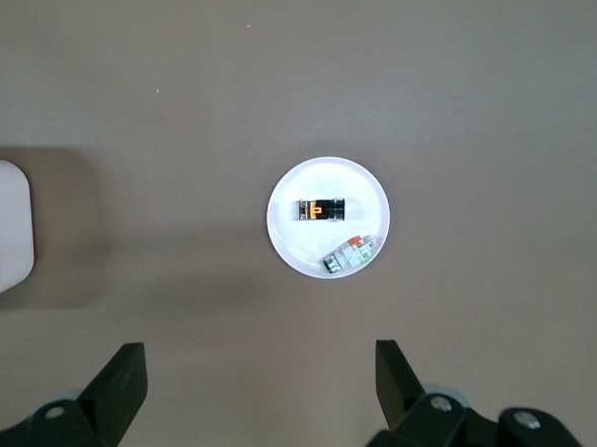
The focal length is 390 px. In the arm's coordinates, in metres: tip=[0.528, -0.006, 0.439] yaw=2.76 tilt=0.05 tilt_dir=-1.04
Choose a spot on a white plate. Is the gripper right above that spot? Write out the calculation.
White plate: pixel (302, 242)
Going straight down, the gripper lands at: (288, 221)
Error right in the picture ≈ 0.021 m
Error up in the picture ≈ -0.034 m
Picture right, in the arm's axes = (cos(yaw), sin(yaw)) = (cos(2.76), sin(2.76)) = (-0.928, 0.372)
Picture up, in the arm's axes = (-sin(yaw), cos(yaw)) = (-0.372, -0.928)
Move = error right × picture right + error up × picture up = 0.021 × (-0.928, 0.372) + (-0.034) × (-0.372, -0.928) = (-0.007, 0.039) m
New position = tip + move = (0.528, -0.006) + (-0.007, 0.039) = (0.521, 0.033) m
Distance to move = √((-0.007)² + 0.039²) = 0.040 m
Lined up (within 0.02 m)? 0.040 ≥ 0.02, so no
